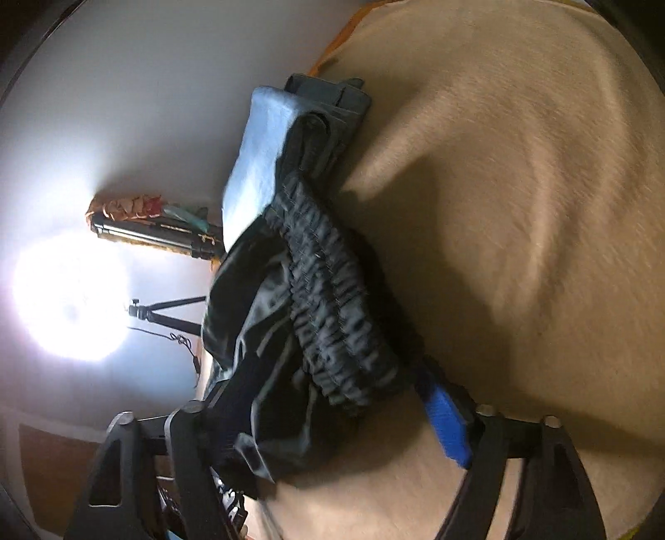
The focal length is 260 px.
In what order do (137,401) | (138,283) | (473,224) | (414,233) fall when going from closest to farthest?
(473,224) < (414,233) < (138,283) < (137,401)

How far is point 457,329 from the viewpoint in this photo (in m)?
0.092

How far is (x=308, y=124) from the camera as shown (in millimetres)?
159

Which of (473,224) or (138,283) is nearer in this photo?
(473,224)

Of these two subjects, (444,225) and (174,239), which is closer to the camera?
(444,225)

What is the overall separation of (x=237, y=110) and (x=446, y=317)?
44.1cm

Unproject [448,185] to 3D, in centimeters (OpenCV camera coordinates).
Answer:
(5.2, -4.5, 10.2)

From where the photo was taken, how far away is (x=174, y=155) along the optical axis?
35.0cm

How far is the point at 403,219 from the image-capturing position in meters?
0.124

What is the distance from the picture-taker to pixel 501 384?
0.236 feet

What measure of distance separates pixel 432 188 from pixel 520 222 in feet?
0.160

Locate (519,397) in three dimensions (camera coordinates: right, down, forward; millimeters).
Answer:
(64, 38, 64)

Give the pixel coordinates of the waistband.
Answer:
[332, 315]

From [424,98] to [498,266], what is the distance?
0.352 feet

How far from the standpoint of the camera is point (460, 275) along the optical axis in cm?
9.4

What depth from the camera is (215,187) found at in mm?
428

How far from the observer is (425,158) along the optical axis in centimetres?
11.4

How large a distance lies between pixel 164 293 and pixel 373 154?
0.598 m
